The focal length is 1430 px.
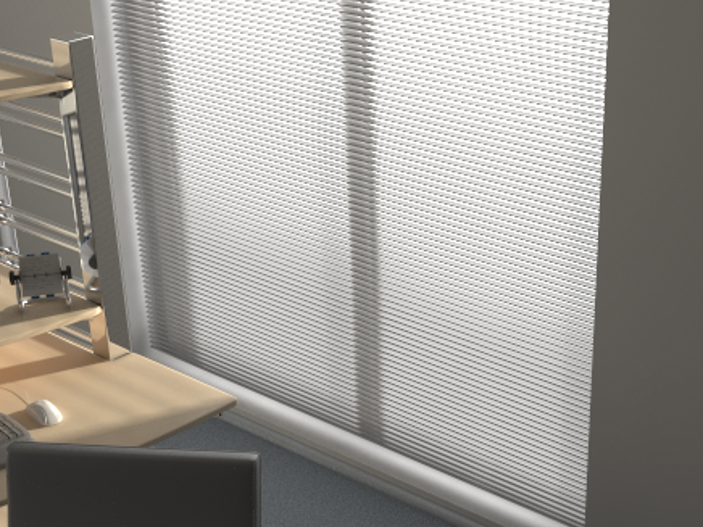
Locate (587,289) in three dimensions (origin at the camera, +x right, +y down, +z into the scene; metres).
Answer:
(0.62, 0.07, 3.77)

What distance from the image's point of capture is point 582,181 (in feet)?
12.0

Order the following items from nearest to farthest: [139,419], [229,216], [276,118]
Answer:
1. [139,419]
2. [276,118]
3. [229,216]

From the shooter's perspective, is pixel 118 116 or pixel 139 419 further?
pixel 118 116

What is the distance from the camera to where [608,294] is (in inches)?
143

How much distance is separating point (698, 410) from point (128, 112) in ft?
7.56

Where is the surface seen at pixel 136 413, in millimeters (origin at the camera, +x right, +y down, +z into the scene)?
(-523, 365, 3473)

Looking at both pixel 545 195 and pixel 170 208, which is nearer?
pixel 545 195

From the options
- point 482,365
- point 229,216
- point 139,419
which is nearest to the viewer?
point 139,419

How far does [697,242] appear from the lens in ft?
11.1

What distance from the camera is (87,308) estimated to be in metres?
3.67

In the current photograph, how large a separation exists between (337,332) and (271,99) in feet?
2.46

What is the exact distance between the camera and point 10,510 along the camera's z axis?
270 cm

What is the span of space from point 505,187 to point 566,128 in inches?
10.9

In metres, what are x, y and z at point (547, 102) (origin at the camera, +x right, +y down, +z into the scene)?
(0.50, -0.41, 3.68)

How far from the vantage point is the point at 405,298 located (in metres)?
4.25

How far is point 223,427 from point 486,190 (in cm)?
148

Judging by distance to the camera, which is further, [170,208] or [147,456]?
[170,208]

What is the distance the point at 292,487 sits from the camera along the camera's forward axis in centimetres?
451

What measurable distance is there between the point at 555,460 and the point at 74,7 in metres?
2.20

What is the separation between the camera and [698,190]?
3.35 m

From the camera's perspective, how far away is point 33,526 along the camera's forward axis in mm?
2697

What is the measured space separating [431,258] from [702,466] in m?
1.00
